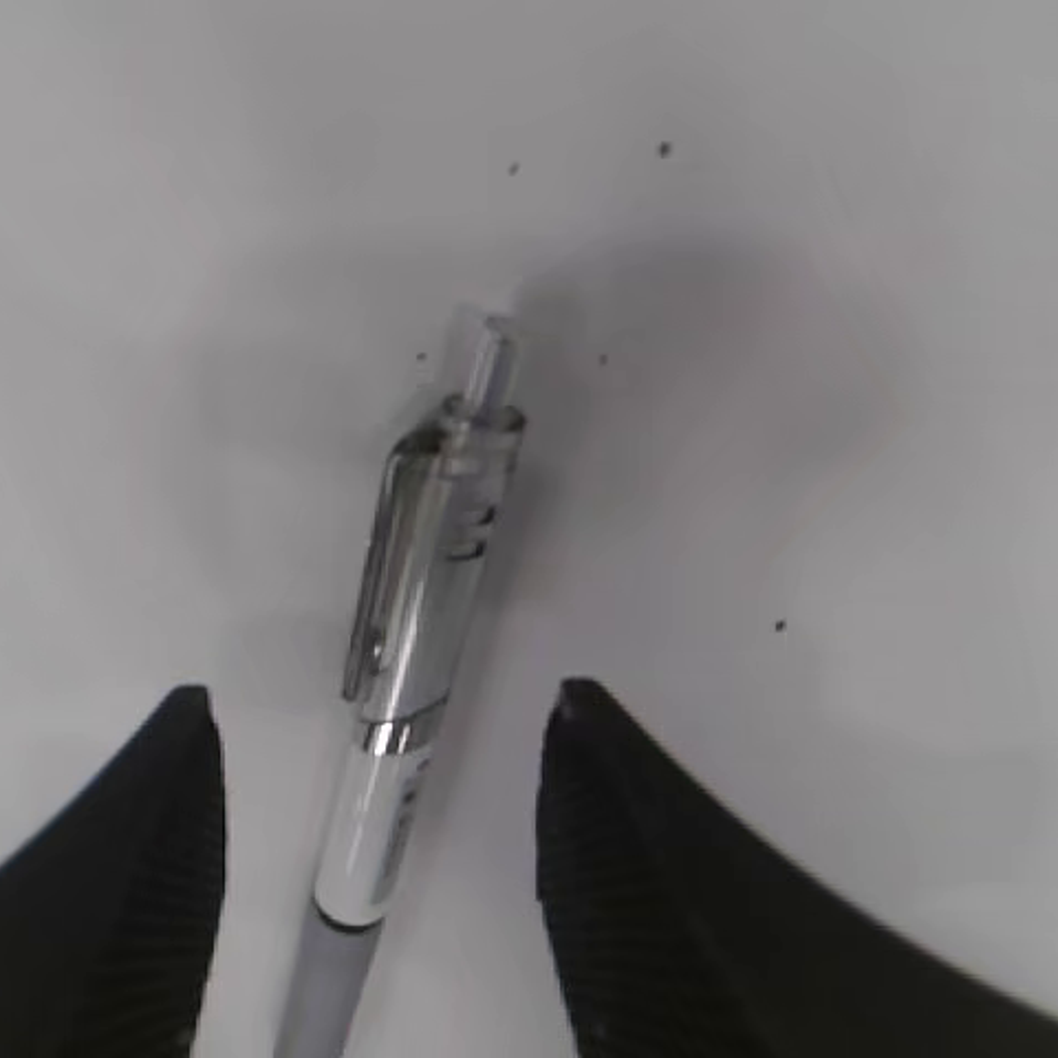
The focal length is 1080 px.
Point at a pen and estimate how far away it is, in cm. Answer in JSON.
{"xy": [448, 474], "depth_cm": 13.4}
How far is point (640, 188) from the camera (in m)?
0.13
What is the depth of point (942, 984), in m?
0.07
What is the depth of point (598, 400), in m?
0.14
